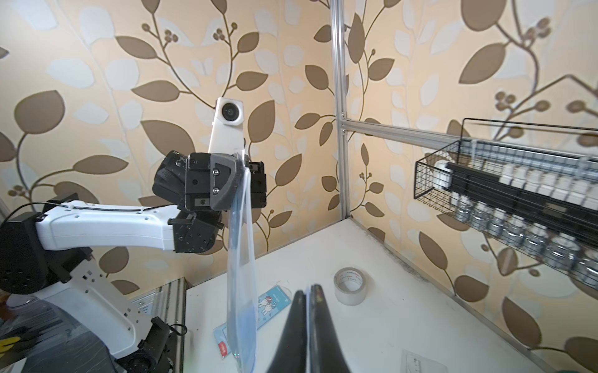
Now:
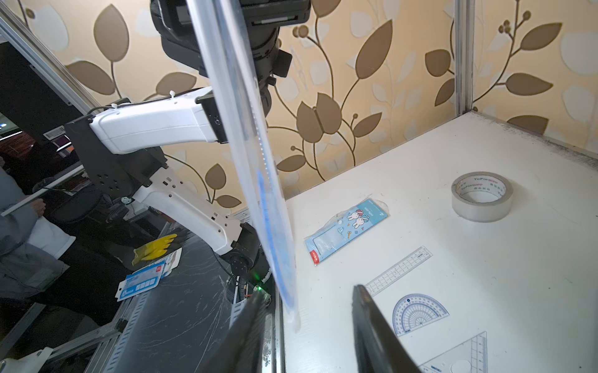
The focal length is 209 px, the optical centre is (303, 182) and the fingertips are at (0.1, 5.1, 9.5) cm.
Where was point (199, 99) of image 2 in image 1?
[172, 221]
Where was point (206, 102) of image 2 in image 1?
[177, 225]
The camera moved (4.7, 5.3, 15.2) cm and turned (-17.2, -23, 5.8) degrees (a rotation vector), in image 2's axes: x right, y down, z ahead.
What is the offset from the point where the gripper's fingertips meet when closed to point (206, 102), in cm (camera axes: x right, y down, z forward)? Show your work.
In image 1: (177, 225)
Lens distortion: small, but non-square pixels can throw off triangulation
Depth by eye ≈ 26.3 cm
Right of the camera ≈ -12.3 cm
Down from the camera ≈ -9.4 cm
Offset = (right, down, depth) − fingertips = (-12.3, -9.4, 26.3) − (0.1, 5.1, 9.5) = (-12.4, -14.5, 16.8) cm
If I closed now, would that point be between the fingertips? no
